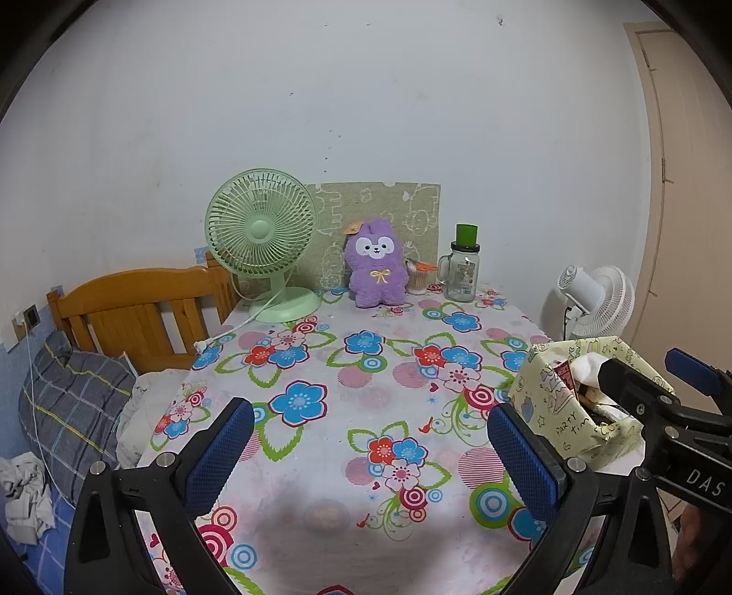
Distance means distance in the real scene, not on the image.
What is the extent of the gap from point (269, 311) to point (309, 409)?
31.1 centimetres

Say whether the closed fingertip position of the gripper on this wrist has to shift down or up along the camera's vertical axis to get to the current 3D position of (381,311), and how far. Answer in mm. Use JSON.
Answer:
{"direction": "up", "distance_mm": 53}

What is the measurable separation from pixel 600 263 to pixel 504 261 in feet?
1.68

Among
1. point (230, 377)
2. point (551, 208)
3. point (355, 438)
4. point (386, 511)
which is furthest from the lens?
point (551, 208)

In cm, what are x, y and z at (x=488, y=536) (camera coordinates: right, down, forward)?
(11.5, 20.6, 19.2)

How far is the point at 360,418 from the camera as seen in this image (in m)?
0.35

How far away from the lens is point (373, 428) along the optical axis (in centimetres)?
33.4

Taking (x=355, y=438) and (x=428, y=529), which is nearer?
(x=428, y=529)

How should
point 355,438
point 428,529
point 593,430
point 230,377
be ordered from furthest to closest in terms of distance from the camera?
point 230,377, point 355,438, point 428,529, point 593,430

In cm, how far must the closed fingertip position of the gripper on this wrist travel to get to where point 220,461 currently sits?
7.4

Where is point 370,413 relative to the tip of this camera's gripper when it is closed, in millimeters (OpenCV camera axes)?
(2, 88, 226)

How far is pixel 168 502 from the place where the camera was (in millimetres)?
46

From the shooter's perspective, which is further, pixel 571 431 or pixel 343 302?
pixel 343 302

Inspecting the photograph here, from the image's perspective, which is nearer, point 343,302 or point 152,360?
point 343,302

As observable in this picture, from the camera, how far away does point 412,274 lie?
69.2cm

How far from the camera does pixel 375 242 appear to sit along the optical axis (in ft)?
2.15

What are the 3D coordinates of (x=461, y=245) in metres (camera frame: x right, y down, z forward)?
(0.218, -0.177, 0.623)

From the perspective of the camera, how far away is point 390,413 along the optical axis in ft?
1.17

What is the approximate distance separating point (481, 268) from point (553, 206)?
350mm

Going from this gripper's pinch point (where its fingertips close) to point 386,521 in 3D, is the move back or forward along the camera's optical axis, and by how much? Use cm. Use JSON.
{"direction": "forward", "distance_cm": 9.0}

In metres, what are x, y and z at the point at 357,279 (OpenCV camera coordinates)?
(-0.026, -0.092, 0.642)

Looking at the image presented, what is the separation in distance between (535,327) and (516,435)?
0.57m

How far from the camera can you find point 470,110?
58.2 centimetres

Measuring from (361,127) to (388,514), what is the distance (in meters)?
0.77

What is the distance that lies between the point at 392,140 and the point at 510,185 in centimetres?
37.1

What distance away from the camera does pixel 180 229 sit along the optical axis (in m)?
0.63

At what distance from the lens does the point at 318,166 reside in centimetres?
62.4
